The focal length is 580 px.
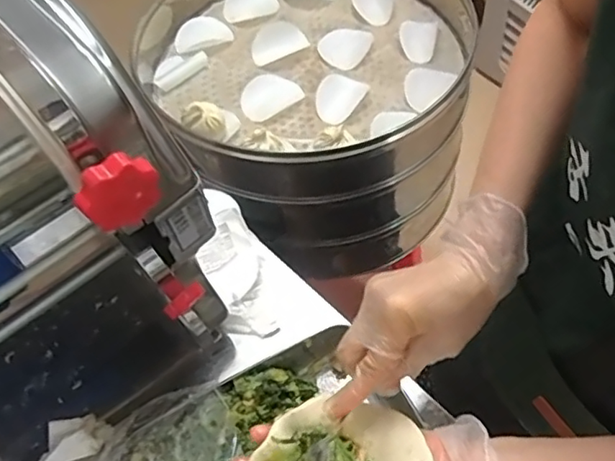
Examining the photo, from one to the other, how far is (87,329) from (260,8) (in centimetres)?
65.2

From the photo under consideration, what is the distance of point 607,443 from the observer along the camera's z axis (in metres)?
0.34

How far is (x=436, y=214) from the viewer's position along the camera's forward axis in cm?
100.0

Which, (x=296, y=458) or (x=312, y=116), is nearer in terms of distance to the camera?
(x=296, y=458)

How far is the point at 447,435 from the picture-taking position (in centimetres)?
36.5

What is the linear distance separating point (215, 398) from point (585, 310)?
1.093 feet

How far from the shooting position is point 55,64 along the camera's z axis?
1.130 ft

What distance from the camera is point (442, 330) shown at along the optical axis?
36.7 cm

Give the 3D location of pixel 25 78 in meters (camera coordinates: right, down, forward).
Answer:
(-0.152, -0.082, 0.336)

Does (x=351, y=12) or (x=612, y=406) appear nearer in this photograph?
(x=612, y=406)

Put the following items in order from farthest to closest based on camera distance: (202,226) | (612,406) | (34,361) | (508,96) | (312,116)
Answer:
(312,116) → (34,361) → (202,226) → (508,96) → (612,406)

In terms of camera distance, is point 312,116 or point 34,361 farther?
point 312,116

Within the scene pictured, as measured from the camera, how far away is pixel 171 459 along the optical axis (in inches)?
19.83

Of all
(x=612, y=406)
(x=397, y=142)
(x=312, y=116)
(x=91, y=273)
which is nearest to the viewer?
(x=612, y=406)

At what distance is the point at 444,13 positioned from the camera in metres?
0.99

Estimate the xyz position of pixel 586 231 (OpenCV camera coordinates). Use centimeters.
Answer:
(16.3, 0.0, 32.2)

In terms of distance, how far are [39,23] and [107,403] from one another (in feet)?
1.49

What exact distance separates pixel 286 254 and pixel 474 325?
1.900ft

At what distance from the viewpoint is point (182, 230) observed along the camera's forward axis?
0.46 meters

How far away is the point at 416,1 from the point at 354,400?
2.677 ft

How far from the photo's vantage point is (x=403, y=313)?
1.193ft

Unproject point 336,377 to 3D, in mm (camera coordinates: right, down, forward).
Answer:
(31, 151, 580)

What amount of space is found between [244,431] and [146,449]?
0.09 metres
